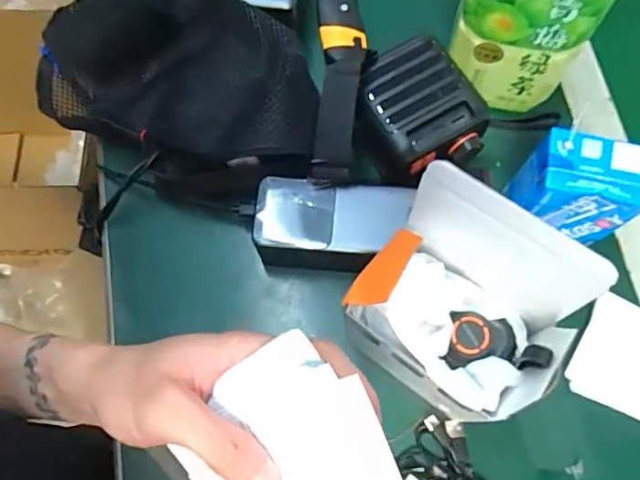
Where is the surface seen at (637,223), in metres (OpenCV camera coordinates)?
(0.251, -0.013, 0.422)

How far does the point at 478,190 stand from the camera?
241mm

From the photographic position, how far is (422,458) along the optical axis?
37.7 cm

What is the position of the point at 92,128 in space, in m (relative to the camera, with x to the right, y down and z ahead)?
(-0.182, -0.089, 0.436)

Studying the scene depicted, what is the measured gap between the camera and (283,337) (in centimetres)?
22.8

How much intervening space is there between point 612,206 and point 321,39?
27.0cm

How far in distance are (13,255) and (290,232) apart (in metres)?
0.881

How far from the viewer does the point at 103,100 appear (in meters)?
0.435

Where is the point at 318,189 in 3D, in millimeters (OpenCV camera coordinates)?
(-1, -37, 392)

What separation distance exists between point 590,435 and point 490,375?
0.499ft

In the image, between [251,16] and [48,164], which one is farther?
[48,164]

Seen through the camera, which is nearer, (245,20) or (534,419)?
(534,419)

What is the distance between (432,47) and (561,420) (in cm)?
29.0

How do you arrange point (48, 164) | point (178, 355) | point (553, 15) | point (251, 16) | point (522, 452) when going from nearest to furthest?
point (178, 355) → point (553, 15) → point (522, 452) → point (251, 16) → point (48, 164)

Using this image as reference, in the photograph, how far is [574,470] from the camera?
0.373 meters

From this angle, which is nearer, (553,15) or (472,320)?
(472,320)

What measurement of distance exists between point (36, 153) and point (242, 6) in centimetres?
101.7

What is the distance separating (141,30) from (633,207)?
1.263 ft

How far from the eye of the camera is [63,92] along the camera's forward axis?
1.435ft

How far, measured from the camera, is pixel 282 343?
8.98 inches

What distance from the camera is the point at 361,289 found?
296mm

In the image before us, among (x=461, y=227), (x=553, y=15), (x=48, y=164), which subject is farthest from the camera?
(x=48, y=164)

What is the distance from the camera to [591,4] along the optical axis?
32.6 cm
